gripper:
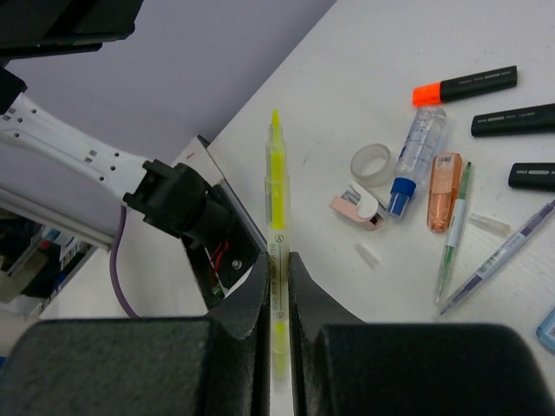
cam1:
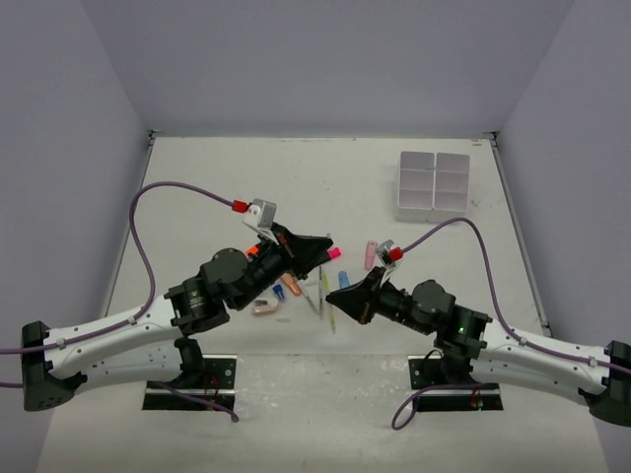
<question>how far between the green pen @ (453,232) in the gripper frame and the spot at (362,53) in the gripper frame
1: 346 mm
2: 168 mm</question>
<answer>1</answer>
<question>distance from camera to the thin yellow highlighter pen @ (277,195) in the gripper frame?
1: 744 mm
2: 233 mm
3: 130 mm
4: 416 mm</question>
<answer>3</answer>
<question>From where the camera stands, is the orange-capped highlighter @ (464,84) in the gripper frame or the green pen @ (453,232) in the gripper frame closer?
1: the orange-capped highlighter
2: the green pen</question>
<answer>2</answer>
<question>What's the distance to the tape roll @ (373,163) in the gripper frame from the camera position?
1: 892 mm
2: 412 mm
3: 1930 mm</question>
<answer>2</answer>
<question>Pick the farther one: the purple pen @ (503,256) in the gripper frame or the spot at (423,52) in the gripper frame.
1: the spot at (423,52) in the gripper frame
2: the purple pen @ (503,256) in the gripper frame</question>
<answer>1</answer>
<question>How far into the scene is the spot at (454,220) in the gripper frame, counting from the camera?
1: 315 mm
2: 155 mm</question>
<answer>1</answer>
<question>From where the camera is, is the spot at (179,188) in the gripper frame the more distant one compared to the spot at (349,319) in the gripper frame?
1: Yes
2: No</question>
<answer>1</answer>
